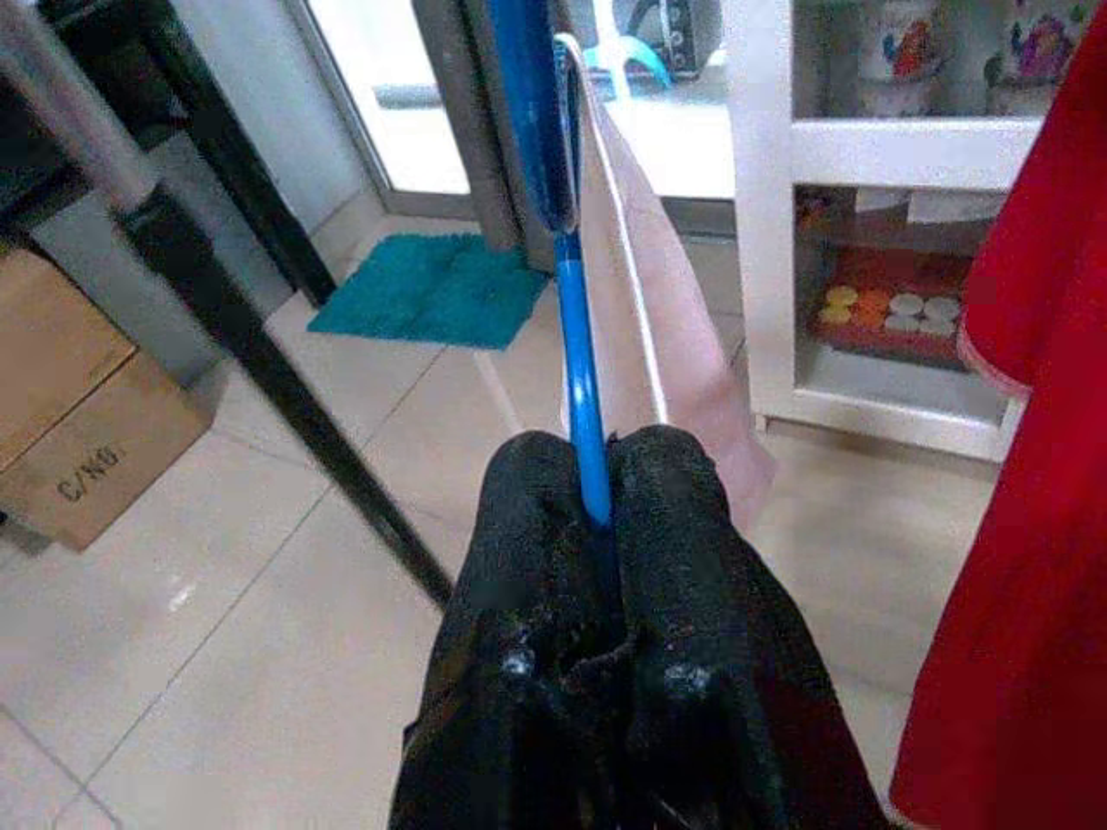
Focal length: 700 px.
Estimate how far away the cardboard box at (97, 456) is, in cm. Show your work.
Actual size ≈ 19.7 cm
Edges: (62, 419), (136, 497)
Size in pixels = √((136 - 62)² + (497 - 419)²) = 108 px
Distance from the camera = focal length × actual size / size in pixels = 700 × 19.7 / 108 = 127.7 cm
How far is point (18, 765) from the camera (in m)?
0.987
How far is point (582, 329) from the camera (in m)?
0.095
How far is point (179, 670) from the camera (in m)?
1.025
